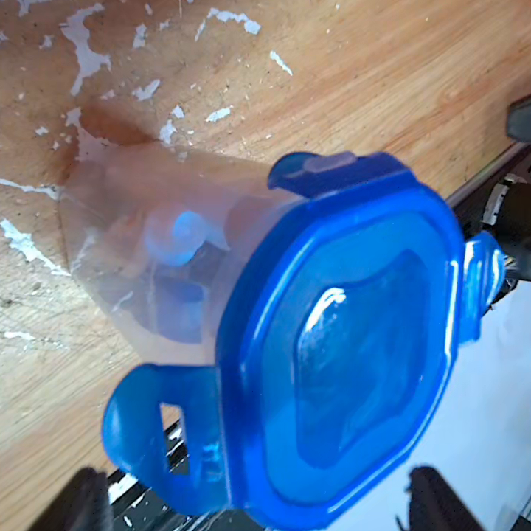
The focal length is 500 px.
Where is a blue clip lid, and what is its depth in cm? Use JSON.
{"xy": [365, 288], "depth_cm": 11.3}
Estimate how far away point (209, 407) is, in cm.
9.8
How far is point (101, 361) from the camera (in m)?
0.240
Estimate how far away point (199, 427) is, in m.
0.099
